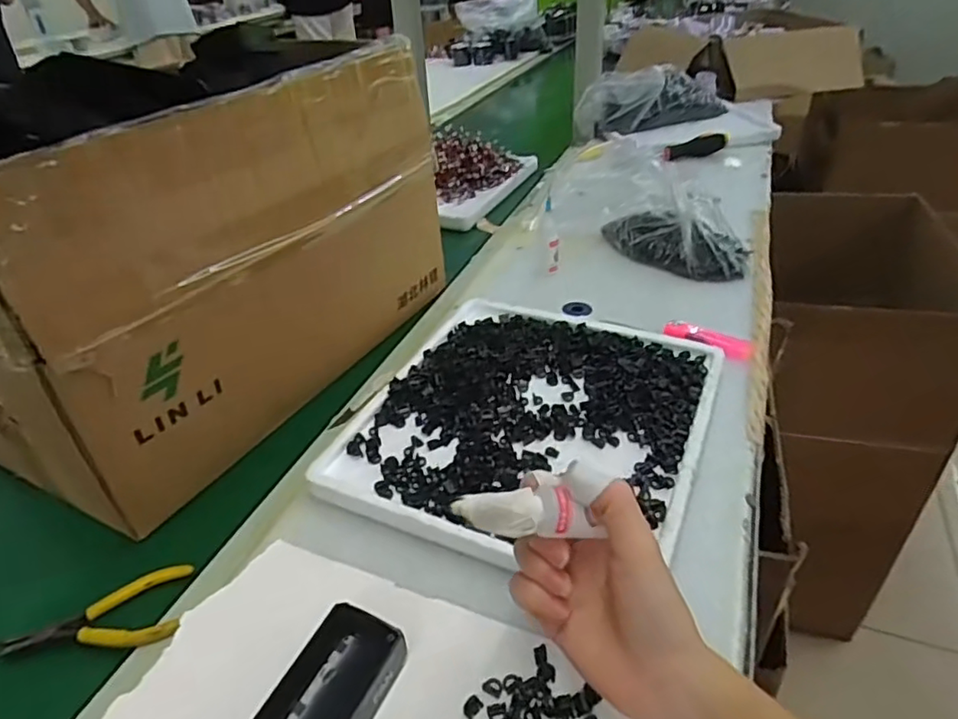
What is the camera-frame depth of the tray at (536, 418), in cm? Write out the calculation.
Edges: (312, 462), (673, 551)
Actual size across the line of sight ~ 30.5 cm
Size in pixels = sqrt((673 - 312)**2 + (551 - 462)**2) = 372 px
Focal length ~ 610 px
Distance from the camera = focal length * actual size / size in pixels = 610 * 30.5 / 372 = 50.0 cm
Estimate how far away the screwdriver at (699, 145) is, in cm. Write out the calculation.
Edges: (662, 152), (727, 143)
Actual size across the line of sight ~ 11.2 cm
Size in pixels = sqrt((727 - 662)**2 + (152 - 143)**2) = 66 px
Distance from the camera = focal length * actual size / size in pixels = 610 * 11.2 / 66 = 103.5 cm
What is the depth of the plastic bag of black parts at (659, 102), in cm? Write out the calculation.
Edges: (574, 123), (725, 103)
Actual size across the line of sight ~ 28.0 cm
Size in pixels = sqrt((725 - 574)**2 + (123 - 103)**2) = 152 px
Distance from the camera = focal length * actual size / size in pixels = 610 * 28.0 / 152 = 112.4 cm
